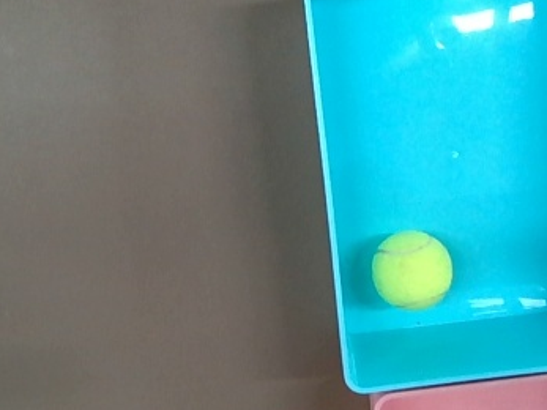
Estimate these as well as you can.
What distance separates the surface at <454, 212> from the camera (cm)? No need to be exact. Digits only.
54
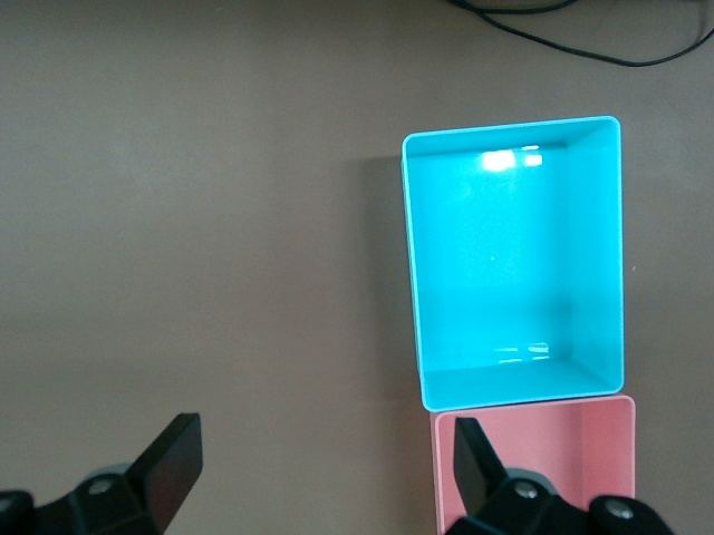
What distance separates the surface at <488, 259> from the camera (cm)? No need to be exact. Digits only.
59
